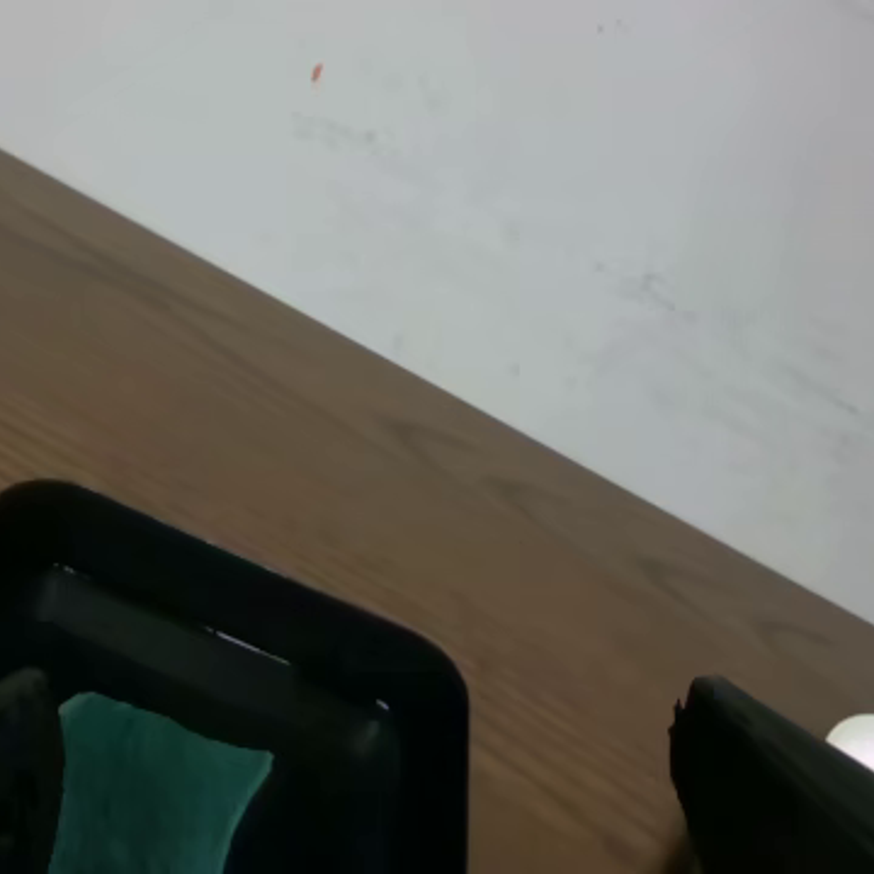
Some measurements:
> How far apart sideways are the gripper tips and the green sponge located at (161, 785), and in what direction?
Left by 6.0 cm.
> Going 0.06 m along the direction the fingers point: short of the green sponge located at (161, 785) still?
Yep.
